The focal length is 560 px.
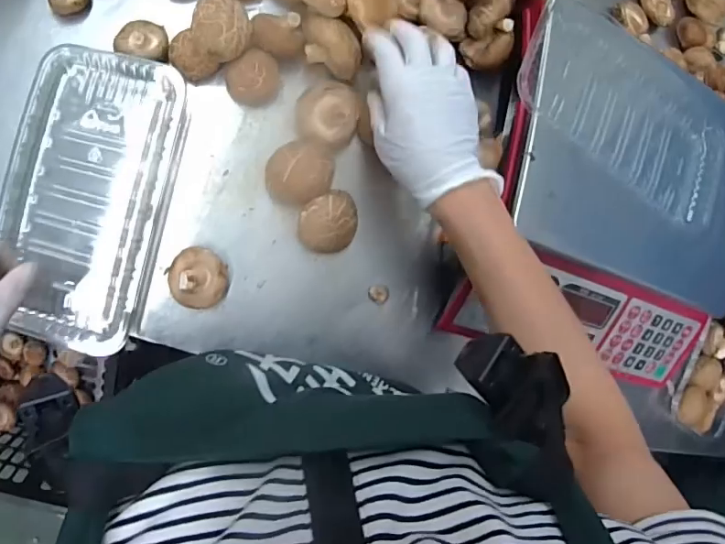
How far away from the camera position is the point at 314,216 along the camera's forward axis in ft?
1.49

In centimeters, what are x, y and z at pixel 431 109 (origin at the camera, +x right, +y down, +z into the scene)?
(5.0, -11.2, 38.1)

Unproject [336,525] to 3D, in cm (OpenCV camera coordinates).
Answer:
(-0.8, 10.2, 21.1)

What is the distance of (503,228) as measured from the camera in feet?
1.23

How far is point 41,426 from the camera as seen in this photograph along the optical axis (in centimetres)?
25.3

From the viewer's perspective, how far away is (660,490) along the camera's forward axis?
11.30 inches

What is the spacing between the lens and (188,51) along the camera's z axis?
417 millimetres

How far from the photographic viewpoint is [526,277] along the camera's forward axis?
36.5 cm

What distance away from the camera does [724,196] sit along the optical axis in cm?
46.9

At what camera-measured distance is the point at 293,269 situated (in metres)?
0.48

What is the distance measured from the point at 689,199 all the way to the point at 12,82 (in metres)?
0.63

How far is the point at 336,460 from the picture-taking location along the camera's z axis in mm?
248

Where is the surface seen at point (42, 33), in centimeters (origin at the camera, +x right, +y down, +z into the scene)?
(-28.6, -21.4, 41.5)

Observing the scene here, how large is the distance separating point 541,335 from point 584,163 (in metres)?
0.16
